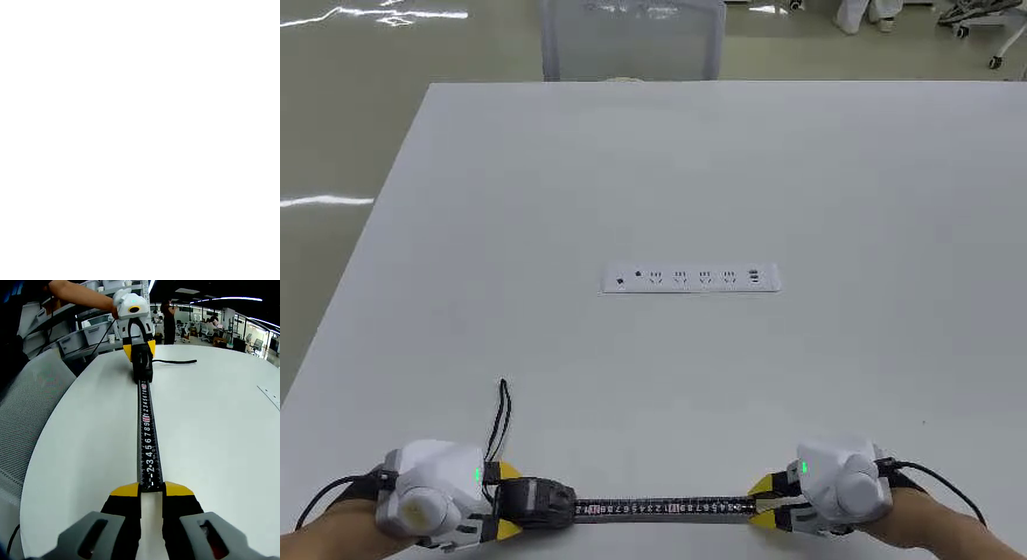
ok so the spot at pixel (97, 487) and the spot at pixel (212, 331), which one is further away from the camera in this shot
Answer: It's the spot at pixel (212, 331).
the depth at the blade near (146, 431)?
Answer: Somewhere near 173 millimetres.
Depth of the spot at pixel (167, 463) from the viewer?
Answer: Close to 144 millimetres.
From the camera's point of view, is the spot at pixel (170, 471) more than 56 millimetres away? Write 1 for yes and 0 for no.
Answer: 1
